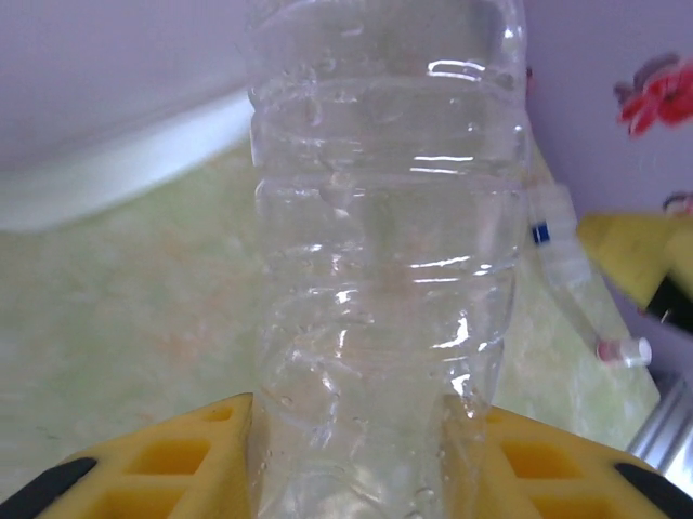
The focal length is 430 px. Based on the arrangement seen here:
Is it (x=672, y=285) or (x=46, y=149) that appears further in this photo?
(x=672, y=285)

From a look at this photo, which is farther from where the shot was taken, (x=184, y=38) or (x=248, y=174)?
(x=248, y=174)

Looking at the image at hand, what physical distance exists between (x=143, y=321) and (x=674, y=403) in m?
0.68

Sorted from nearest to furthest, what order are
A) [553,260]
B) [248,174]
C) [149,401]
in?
[149,401] → [248,174] → [553,260]

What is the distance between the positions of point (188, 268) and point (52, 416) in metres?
0.12

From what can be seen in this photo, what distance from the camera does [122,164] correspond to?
248 mm

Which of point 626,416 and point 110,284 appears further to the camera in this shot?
point 626,416

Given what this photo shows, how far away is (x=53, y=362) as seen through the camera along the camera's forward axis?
26.0cm

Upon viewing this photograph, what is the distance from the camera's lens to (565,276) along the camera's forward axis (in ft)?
1.71

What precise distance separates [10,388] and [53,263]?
0.08m

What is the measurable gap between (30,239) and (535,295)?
0.48 m

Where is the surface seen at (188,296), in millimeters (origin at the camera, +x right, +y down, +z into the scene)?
(-115, 27, 309)

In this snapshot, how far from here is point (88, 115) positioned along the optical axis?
21.8 cm

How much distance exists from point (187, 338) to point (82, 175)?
0.13 meters

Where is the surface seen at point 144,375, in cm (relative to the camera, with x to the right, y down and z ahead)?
(-13.5, 7.8, 28.2)

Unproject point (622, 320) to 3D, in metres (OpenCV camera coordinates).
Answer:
(0.377, 0.084, 0.577)

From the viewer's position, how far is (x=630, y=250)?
0.24 meters

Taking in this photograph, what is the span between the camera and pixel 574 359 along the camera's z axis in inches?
19.82

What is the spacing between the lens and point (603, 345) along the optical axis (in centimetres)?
53.0

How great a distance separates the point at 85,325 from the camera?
0.895 feet

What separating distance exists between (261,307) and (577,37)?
0.54 metres

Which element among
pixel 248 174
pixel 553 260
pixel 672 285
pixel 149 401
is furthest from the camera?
pixel 553 260

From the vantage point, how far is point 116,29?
23.8cm
